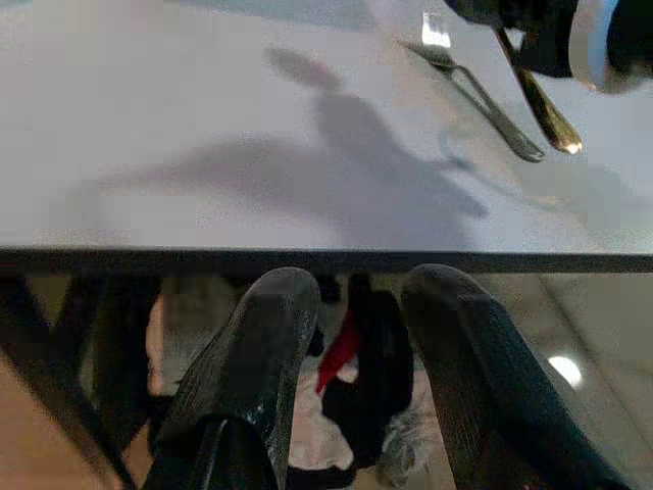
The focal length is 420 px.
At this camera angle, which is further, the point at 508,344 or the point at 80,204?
the point at 80,204

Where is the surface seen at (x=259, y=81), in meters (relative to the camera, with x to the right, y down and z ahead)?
(-0.048, -0.110, 0.281)

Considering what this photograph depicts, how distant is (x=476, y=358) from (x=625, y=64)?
0.17 meters

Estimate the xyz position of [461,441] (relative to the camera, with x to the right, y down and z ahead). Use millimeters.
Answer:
(22, 33, 68)

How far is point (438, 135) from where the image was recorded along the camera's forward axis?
0.28 m

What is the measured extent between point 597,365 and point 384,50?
0.91m

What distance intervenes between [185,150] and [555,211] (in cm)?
22.1

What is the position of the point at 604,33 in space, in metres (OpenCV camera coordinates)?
(0.109, -0.084, 0.164)

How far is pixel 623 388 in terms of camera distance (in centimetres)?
89.9

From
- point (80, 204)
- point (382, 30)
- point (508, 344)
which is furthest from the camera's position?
point (382, 30)

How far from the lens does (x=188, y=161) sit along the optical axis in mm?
221

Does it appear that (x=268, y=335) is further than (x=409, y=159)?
No

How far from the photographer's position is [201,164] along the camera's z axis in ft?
0.73

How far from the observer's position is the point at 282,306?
7.5 cm

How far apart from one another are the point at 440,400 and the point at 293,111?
0.725 ft

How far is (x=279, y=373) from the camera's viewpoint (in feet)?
0.20

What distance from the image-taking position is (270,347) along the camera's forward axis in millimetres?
65

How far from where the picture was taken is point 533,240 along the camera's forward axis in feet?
0.78

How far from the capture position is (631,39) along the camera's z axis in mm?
159

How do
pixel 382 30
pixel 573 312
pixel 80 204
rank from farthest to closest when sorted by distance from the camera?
pixel 573 312, pixel 382 30, pixel 80 204

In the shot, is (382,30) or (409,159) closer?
(409,159)

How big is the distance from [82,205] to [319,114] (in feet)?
0.49
